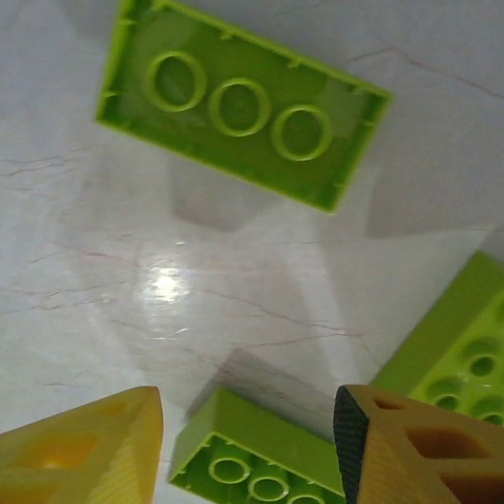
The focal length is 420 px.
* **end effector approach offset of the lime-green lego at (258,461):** 28 mm
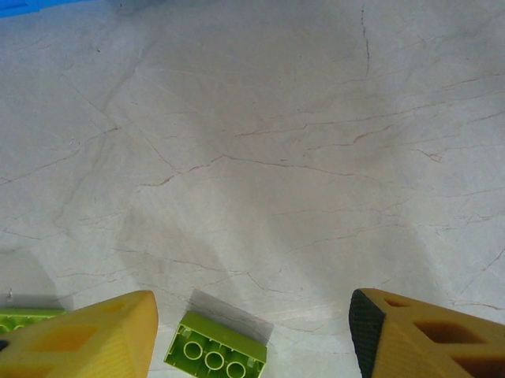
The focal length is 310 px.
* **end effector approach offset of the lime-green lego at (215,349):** 73 mm
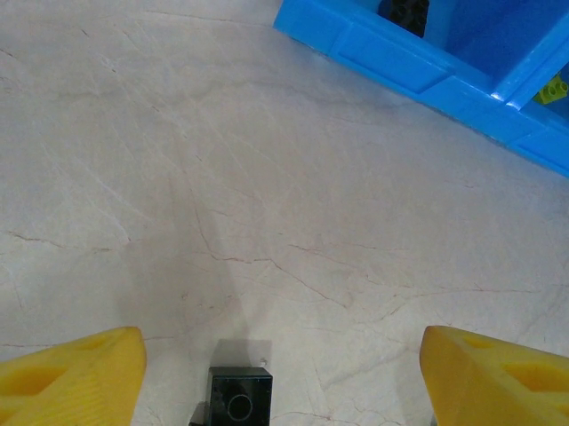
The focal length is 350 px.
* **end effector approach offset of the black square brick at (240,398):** 52 mm
